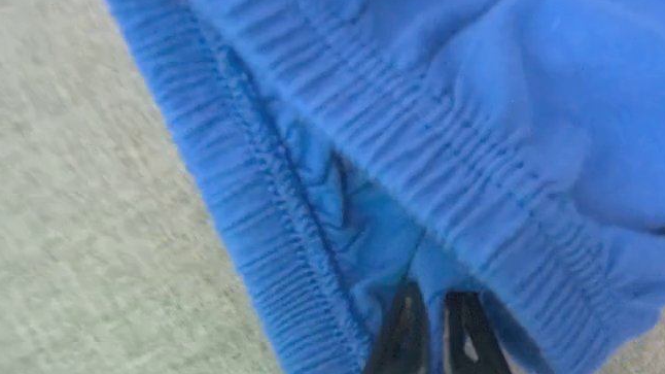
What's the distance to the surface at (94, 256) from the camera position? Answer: 13 cm
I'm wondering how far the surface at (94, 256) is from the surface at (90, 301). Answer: 1 cm
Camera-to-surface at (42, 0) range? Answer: 15 cm
